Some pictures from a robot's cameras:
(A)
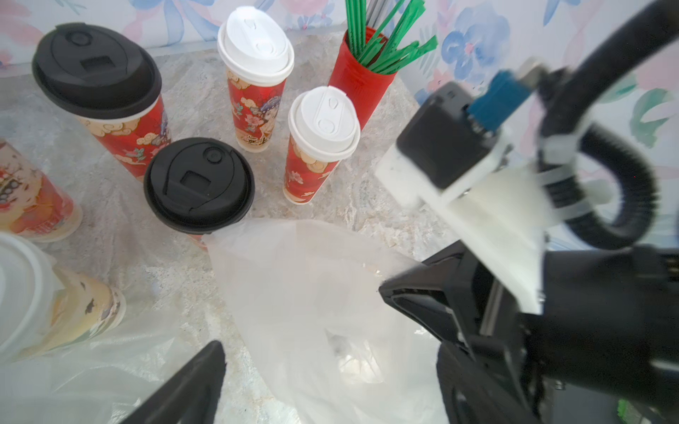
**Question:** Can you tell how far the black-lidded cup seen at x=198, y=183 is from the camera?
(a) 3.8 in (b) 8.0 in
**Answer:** b

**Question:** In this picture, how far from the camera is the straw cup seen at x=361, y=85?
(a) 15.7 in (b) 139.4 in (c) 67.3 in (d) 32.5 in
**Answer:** a

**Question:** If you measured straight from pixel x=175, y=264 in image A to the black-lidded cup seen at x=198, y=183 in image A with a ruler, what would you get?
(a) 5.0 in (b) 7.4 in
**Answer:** b

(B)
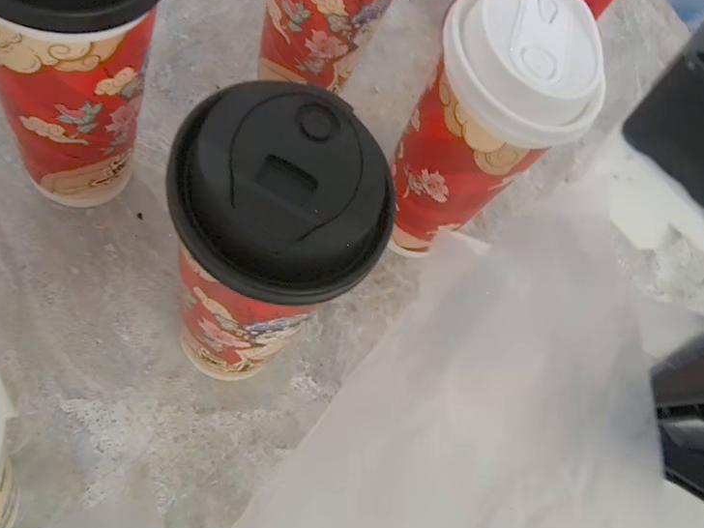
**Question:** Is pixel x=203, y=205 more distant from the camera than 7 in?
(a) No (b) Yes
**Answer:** b

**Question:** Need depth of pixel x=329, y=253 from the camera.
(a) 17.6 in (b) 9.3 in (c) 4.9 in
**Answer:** b

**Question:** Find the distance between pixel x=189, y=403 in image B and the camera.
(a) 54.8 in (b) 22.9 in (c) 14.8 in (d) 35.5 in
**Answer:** c

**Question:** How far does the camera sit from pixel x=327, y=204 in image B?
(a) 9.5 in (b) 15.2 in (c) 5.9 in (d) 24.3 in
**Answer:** a

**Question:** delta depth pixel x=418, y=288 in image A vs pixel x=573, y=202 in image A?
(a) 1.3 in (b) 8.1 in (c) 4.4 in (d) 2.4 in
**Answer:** d

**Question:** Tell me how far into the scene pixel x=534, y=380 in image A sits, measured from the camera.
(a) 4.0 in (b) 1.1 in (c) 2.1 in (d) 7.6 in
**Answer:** a

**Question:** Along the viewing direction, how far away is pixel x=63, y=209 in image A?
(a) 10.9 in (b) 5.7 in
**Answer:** a

